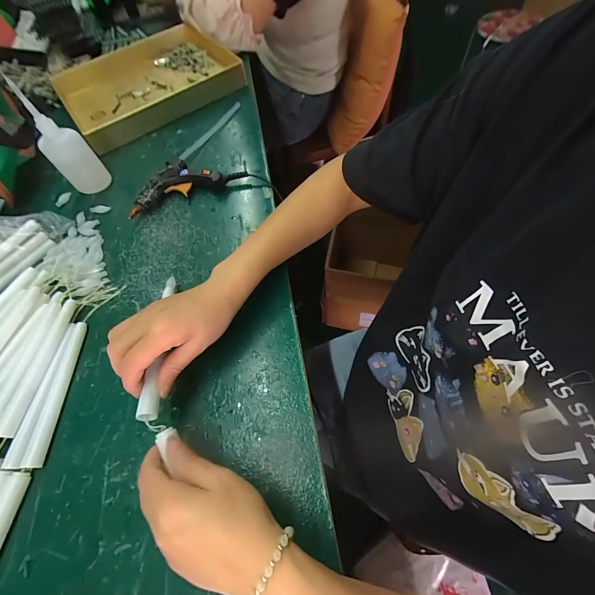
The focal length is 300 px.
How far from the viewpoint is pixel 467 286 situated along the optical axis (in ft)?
0.810

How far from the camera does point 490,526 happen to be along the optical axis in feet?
0.942

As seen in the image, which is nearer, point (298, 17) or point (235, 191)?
point (235, 191)

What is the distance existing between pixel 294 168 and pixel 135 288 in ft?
2.866

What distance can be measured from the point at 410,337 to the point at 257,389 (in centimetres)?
20.0

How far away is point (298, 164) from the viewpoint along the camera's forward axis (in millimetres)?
1091

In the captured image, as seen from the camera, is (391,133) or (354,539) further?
(354,539)

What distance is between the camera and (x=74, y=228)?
0.435 meters

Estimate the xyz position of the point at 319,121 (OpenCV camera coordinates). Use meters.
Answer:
(0.078, -0.616, 1.041)

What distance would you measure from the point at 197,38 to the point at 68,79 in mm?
268

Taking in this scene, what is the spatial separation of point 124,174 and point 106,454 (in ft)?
1.391

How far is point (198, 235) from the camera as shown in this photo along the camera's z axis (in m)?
0.416

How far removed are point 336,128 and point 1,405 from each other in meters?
1.128

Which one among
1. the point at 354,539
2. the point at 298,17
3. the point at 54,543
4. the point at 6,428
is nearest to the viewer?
the point at 54,543

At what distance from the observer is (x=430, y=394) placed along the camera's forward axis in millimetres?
332

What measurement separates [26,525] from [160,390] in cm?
17.2

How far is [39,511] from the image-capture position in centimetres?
27.0

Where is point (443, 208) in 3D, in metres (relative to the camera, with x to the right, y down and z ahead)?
(0.130, -0.080, 0.266)

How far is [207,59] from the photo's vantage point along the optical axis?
2.086ft

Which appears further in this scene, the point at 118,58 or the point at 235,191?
the point at 118,58

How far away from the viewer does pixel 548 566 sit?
0.218 meters

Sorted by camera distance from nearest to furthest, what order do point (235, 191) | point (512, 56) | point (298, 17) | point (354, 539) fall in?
1. point (512, 56)
2. point (235, 191)
3. point (298, 17)
4. point (354, 539)

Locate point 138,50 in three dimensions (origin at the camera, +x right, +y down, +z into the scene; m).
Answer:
(-0.321, -0.499, 0.599)
